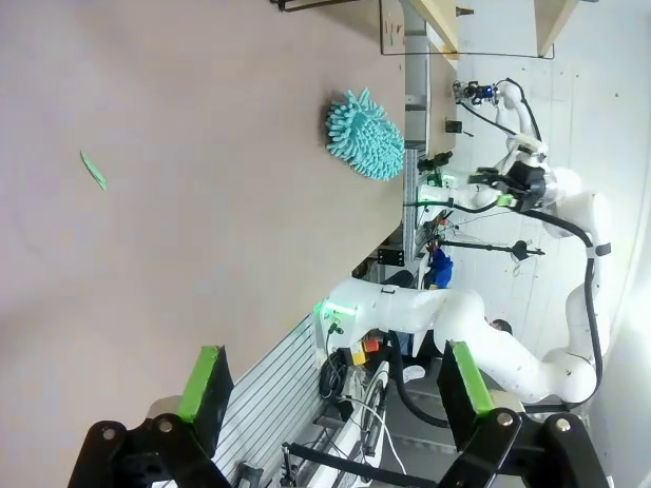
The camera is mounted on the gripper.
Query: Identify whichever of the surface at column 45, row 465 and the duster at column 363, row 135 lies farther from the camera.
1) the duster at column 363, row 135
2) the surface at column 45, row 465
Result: 1
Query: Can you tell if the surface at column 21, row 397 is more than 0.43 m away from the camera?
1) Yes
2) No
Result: 2
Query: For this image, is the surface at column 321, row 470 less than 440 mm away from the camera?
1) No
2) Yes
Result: 1
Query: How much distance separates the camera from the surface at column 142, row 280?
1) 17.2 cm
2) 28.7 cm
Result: 2
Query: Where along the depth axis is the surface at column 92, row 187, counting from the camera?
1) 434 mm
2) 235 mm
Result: 2
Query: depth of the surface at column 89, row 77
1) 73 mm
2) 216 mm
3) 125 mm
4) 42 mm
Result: 2
